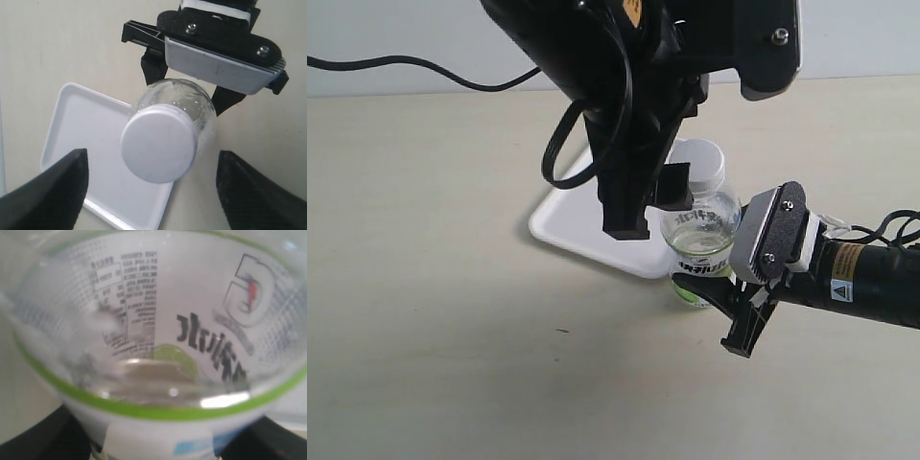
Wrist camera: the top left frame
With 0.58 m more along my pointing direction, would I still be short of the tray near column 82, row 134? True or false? False.
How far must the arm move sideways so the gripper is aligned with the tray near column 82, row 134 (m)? 0.128 m left.
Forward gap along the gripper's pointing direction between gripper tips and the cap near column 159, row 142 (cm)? ~0.5 cm.
